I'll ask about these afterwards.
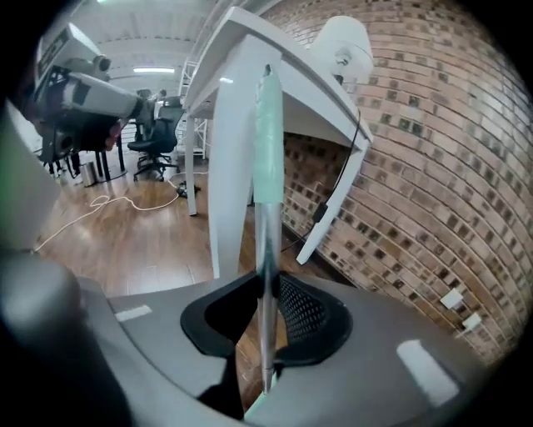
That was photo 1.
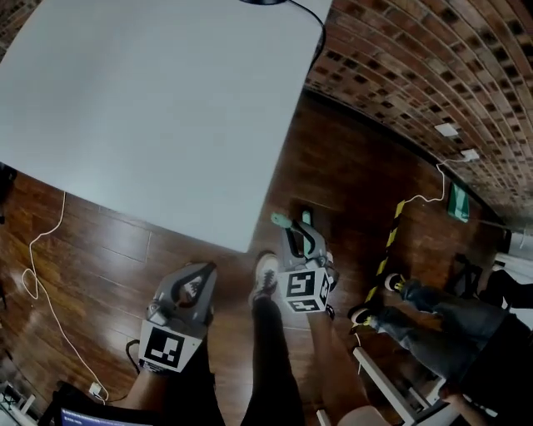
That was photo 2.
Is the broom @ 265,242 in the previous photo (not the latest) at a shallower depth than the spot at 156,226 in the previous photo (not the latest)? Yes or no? yes
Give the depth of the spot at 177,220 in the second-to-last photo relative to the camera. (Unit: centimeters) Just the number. 80.6
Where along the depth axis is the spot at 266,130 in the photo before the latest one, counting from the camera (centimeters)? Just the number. 8.4
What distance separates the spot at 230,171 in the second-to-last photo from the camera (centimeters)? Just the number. 15.4
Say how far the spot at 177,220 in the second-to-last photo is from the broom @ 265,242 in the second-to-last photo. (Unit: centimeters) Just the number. 97.7
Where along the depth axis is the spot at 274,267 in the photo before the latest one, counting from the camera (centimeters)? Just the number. 10.0
